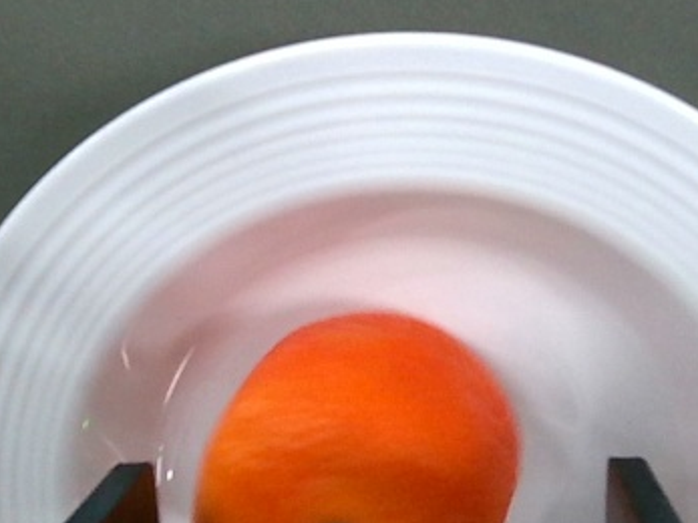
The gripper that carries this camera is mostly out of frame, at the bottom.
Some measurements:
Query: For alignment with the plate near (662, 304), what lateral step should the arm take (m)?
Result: Should be 0.059 m to the right.
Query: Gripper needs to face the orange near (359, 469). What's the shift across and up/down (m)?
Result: 0.003 m to the left and 0.021 m up to line up with the orange near (359, 469).
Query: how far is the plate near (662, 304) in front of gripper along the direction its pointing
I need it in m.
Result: 0.006 m along the approach axis.
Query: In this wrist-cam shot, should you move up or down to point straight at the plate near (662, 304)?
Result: Shift up.
